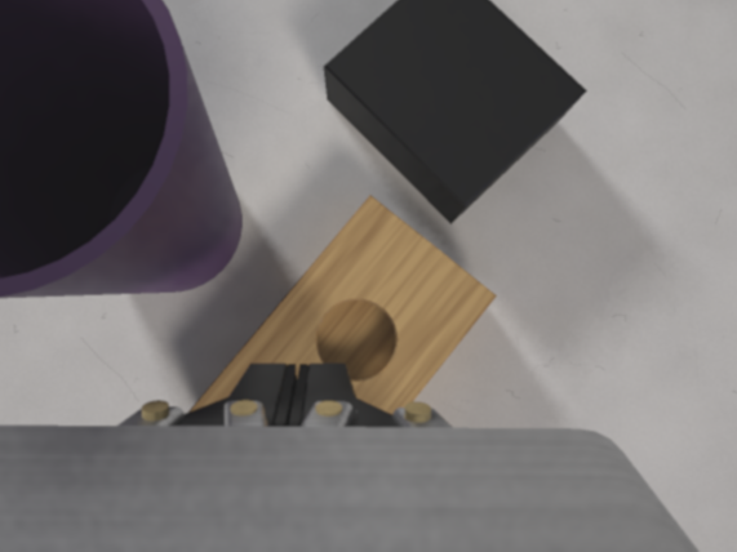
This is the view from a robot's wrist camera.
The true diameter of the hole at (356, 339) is 0.024 metres.
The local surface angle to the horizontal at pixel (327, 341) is 0 degrees.
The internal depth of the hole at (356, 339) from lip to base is 0.010 metres.
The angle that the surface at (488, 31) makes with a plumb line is 90 degrees.
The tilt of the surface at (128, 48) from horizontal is 85 degrees.
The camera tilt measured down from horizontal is 84 degrees.
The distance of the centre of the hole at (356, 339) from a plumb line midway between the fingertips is 0.017 metres.
